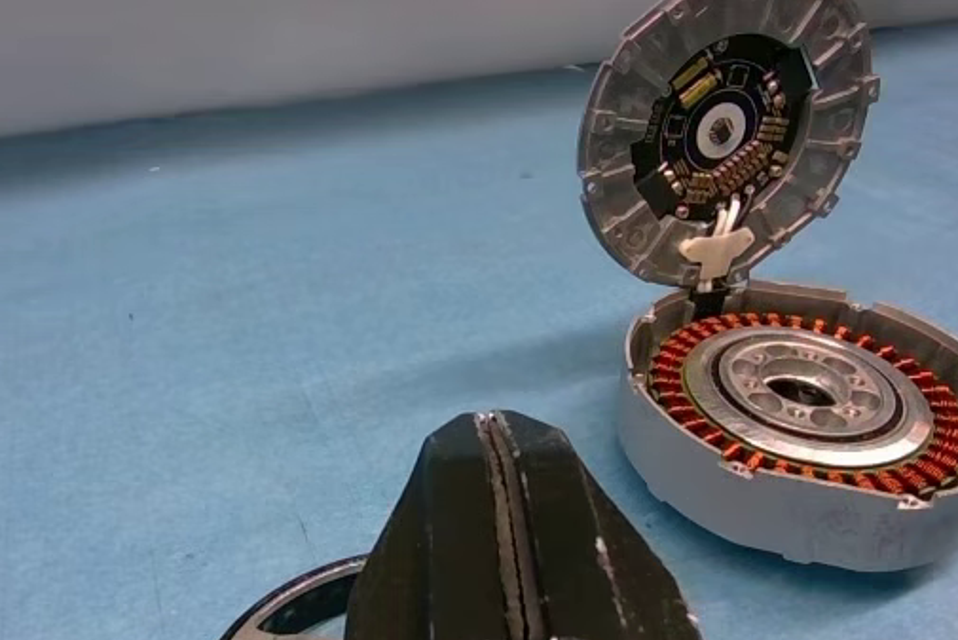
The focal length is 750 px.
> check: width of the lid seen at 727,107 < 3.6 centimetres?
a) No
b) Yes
a
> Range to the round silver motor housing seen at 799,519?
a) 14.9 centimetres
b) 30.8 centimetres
a
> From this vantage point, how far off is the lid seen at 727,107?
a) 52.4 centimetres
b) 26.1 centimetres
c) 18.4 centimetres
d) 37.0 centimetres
c
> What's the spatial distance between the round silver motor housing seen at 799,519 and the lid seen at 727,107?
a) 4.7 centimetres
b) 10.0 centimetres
b
